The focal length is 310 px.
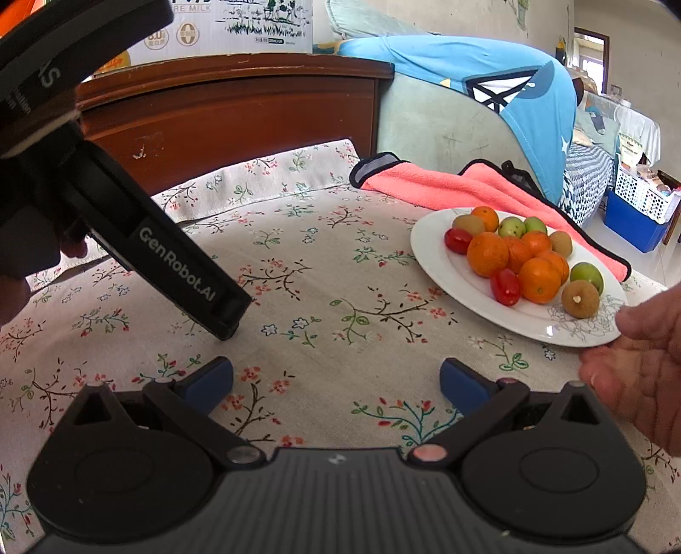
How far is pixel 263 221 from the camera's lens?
0.295m

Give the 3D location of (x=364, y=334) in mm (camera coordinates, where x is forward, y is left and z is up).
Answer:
(179, -16, -27)

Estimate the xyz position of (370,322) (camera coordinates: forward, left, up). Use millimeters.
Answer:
(186, -20, -21)

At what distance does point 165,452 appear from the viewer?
5.1 cm

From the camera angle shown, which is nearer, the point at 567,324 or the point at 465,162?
the point at 567,324

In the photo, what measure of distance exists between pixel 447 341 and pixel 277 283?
0.118 meters

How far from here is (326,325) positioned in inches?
7.23

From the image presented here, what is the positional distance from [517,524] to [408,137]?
1.727ft

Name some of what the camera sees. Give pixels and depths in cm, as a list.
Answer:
- white plate (439, 260): 22.7 cm
- fruits (529, 267): 19.1 cm
- pink towel (447, 187): 33.7 cm

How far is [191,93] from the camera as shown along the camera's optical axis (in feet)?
0.904

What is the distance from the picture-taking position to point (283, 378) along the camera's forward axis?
15.3cm

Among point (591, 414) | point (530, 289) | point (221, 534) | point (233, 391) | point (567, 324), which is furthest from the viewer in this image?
point (530, 289)

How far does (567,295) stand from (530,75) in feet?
0.997

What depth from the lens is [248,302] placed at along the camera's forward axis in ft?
0.372

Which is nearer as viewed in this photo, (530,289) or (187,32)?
(530,289)

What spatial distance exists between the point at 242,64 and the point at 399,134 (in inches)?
11.35

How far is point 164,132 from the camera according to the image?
0.923 feet

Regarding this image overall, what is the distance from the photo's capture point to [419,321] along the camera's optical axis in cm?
18.6
